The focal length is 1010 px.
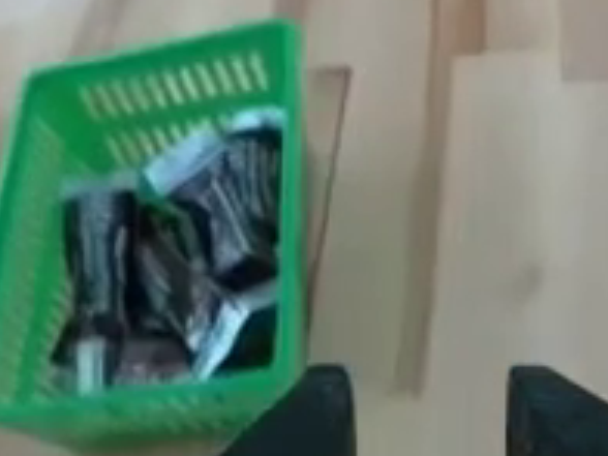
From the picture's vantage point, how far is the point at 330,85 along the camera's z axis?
0.428 metres

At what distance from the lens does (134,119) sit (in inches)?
16.05

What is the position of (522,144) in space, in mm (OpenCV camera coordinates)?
(84, -32, 381)

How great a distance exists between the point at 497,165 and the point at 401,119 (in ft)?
0.158

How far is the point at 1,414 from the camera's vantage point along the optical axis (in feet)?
1.002

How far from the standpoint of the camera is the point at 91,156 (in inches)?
16.40

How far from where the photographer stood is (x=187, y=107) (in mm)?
402

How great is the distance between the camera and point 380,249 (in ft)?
1.219

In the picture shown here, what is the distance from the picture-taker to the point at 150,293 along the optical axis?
35.8 centimetres

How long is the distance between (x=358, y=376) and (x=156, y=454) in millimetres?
75

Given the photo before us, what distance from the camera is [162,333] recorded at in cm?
35.0

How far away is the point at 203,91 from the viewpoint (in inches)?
15.62

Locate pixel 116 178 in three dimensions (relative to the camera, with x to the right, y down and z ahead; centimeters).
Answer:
(-7.1, -1.9, 38.8)

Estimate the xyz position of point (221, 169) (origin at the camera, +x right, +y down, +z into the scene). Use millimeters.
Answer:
(-30, -22, 370)

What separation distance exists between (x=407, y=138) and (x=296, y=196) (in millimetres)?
87
